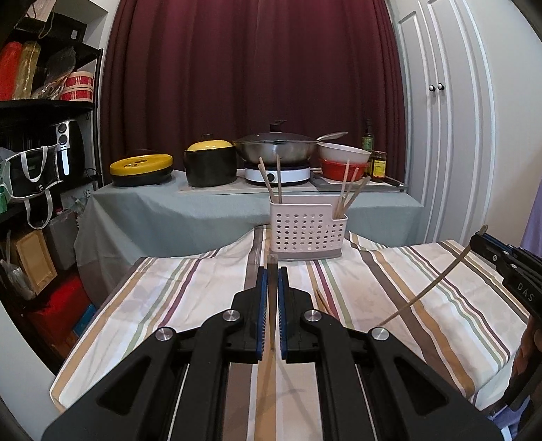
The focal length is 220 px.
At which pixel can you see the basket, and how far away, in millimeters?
(305, 232), 498 millimeters

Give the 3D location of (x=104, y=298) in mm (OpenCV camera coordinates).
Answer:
(-750, 348, 709)

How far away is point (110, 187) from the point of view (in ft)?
2.339

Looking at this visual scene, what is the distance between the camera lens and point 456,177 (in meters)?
0.678

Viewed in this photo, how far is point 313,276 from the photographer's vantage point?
18.13 inches

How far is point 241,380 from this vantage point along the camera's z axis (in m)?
0.229

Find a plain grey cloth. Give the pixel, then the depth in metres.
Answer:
(167,211), 0.672 metres

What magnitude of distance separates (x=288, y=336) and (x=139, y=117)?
136.9cm

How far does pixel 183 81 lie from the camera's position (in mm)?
962

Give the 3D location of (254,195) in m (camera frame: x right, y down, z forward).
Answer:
(-0.056, -0.087, 0.738)

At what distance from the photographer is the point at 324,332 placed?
6.2 centimetres

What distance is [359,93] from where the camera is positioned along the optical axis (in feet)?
3.348

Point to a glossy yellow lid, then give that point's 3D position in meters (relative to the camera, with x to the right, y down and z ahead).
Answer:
(210, 145), at (-0.228, -0.281, 0.752)

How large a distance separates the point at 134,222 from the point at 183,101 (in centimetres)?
75.1

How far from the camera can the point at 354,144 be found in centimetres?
115.0

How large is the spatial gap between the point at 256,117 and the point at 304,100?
0.284m

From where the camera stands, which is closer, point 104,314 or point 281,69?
point 104,314

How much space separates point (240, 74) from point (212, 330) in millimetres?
1268

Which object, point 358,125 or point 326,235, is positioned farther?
point 358,125

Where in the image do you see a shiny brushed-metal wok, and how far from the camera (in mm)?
[276,151], 689 mm

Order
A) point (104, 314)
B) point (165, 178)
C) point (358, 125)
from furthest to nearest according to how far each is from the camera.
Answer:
1. point (358, 125)
2. point (165, 178)
3. point (104, 314)
